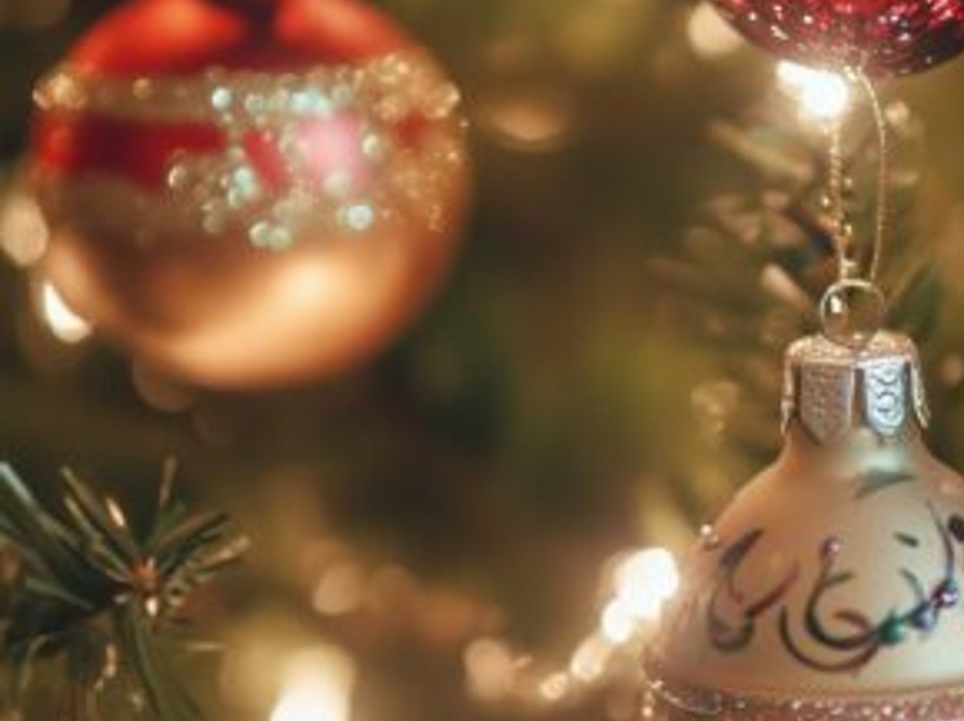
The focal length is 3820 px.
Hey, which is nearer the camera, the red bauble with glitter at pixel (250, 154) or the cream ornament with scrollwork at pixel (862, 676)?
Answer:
The cream ornament with scrollwork
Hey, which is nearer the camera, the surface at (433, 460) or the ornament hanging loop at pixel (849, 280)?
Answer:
The ornament hanging loop at pixel (849, 280)
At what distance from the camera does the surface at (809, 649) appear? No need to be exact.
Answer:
49 centimeters
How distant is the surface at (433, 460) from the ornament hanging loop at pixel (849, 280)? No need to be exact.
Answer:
22 centimeters
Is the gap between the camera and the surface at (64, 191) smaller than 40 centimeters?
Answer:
No
